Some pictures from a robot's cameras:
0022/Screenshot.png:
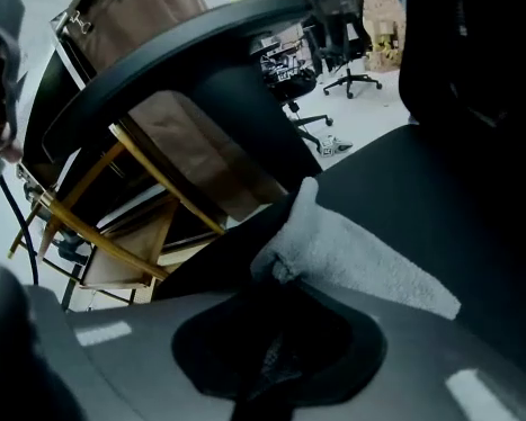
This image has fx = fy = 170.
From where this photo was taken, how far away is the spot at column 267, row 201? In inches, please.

The spot at column 267, row 201 appears at a camera distance of 26.5 inches.

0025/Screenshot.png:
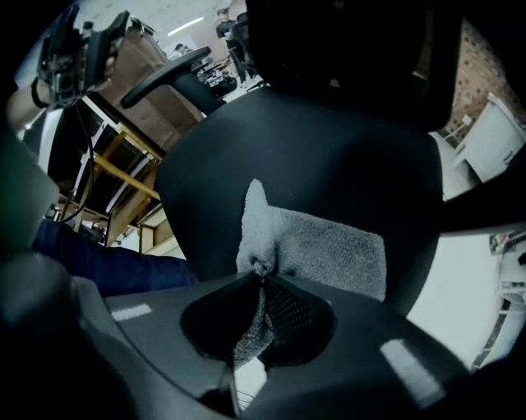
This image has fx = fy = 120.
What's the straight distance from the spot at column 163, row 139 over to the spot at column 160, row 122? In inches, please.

Between the spot at column 163, row 139 and the spot at column 160, row 122, the distance is 3.4 inches.

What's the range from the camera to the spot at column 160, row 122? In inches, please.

Looking through the camera, the spot at column 160, row 122 is about 16.8 inches away.

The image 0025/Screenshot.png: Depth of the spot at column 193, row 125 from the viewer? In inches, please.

The depth at the spot at column 193, row 125 is 20.3 inches.

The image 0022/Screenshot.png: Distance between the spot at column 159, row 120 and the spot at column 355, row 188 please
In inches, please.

The straight-line distance between the spot at column 159, row 120 and the spot at column 355, row 188 is 19.8 inches.

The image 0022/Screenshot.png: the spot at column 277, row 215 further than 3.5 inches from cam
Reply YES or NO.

YES

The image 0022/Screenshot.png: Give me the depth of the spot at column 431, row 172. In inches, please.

In camera coordinates, the spot at column 431, row 172 has a depth of 5.1 inches.

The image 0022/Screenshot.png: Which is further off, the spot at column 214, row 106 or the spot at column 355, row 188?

For the spot at column 214, row 106 versus the spot at column 355, row 188, the deeper object is the spot at column 355, row 188.

